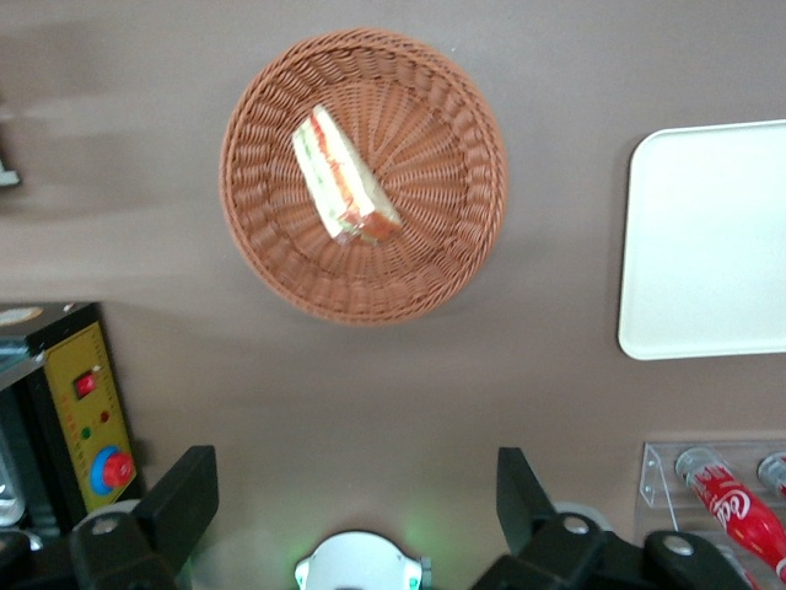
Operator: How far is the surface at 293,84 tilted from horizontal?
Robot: Roughly 60°.
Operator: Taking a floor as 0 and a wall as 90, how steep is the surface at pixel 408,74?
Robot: Roughly 64°.
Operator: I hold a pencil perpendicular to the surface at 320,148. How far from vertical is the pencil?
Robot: Roughly 47°.
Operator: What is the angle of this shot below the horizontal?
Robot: Roughly 72°.
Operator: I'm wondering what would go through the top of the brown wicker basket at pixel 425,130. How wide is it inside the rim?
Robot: Roughly 27.7 cm.
